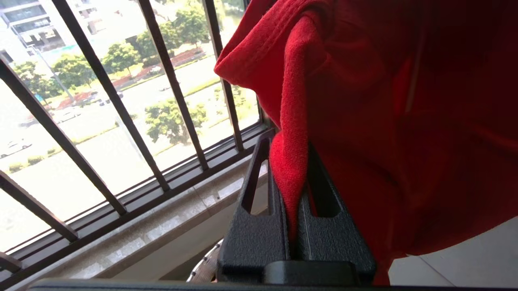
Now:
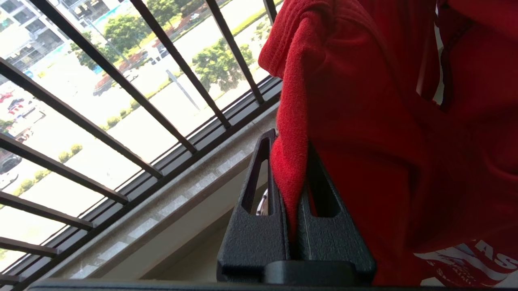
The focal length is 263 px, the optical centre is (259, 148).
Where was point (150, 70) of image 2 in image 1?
[96, 111]
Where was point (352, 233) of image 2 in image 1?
on the gripper
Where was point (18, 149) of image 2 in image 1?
out of view
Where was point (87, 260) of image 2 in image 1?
out of view
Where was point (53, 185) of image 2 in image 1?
out of view
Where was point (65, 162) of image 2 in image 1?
out of view
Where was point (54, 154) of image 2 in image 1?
out of view
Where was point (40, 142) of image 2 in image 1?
out of view
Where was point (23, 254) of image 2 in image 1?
out of view
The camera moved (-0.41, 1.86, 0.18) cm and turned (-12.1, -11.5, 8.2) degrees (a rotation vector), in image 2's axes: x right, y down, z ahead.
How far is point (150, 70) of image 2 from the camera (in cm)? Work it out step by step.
Same point in image 1: (96, 111)
Lens distortion: small
Without the rotation = (96, 111) rotated by (12.1, 11.5, -8.2) degrees = (150, 78)
Parallax in y = 78 − 70 = 8 px, too small to triangulate
Depth by eye ≈ 62.4 cm
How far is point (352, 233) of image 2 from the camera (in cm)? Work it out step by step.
Same point in image 1: it moves with the camera, so can't triangulate
Depth by eye ≈ 7.4 cm
